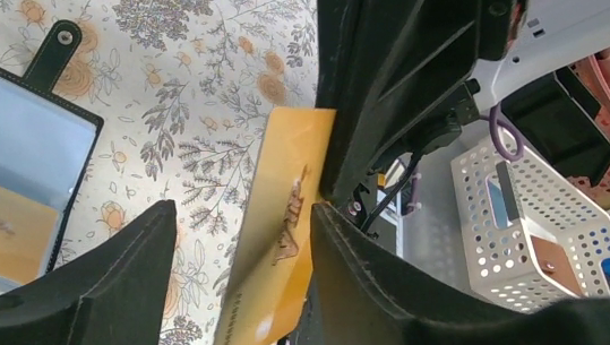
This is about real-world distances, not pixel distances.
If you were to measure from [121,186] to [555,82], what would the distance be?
55.5cm

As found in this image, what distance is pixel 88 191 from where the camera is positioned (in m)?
0.315

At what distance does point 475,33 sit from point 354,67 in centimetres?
5.4

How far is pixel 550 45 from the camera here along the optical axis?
41.2 cm

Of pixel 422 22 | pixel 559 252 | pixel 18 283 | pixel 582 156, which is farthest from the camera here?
pixel 559 252

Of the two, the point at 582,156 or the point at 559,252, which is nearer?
the point at 582,156

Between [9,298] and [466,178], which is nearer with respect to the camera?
[9,298]

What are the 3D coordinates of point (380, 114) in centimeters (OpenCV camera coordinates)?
(2.5, -2.0, 16.9)

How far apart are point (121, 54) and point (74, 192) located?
14.0cm

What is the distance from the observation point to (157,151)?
36.9 centimetres

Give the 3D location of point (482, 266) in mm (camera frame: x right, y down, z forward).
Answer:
(202, 107, 591)

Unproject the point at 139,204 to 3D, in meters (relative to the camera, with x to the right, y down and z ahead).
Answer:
(-0.119, 0.023, 0.339)

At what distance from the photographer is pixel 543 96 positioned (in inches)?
26.37

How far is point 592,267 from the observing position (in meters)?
0.792

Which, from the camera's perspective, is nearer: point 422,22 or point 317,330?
point 422,22

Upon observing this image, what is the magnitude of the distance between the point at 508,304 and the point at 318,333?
0.957 feet

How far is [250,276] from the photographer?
0.144m

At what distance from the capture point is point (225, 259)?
370mm

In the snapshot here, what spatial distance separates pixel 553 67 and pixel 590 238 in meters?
0.487

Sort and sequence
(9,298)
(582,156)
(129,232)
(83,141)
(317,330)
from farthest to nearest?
1. (582,156)
2. (317,330)
3. (83,141)
4. (129,232)
5. (9,298)

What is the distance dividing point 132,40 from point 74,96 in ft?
0.295

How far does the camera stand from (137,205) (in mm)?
338

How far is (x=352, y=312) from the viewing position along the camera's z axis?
0.297ft
